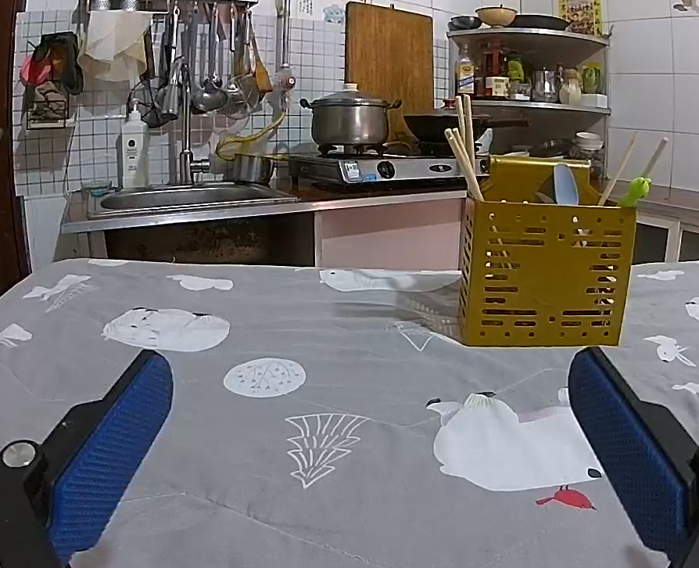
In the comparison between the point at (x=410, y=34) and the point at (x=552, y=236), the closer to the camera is the point at (x=552, y=236).
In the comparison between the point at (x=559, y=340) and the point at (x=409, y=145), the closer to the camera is the point at (x=559, y=340).
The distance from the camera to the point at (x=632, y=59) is 167 cm.
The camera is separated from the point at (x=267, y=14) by 150 cm.
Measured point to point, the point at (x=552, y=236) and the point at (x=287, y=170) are 133 cm apart.
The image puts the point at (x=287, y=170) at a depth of 160 cm.
